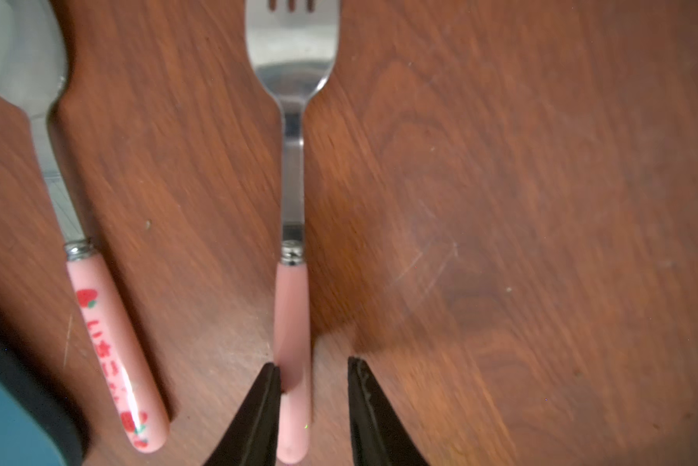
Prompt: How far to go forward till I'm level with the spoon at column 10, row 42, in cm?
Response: 2.2

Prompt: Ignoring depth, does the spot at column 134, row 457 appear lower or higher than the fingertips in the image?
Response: lower

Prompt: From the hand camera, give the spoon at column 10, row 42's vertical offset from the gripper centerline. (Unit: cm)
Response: 9.9 up

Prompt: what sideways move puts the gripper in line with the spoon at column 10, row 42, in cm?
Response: 8.6 to the left

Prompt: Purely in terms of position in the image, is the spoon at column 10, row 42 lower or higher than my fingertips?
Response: higher

